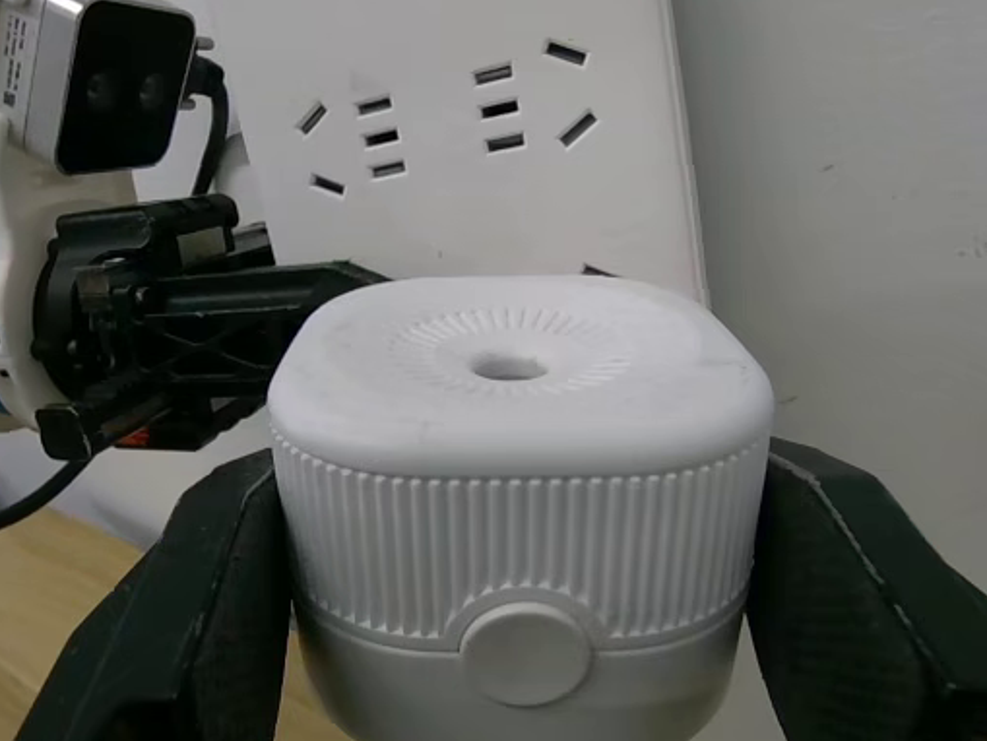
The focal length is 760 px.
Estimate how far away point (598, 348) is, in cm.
9.2
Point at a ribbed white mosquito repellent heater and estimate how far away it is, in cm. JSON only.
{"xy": [518, 460], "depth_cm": 7.0}
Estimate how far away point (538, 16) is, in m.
0.144
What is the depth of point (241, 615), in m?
0.071
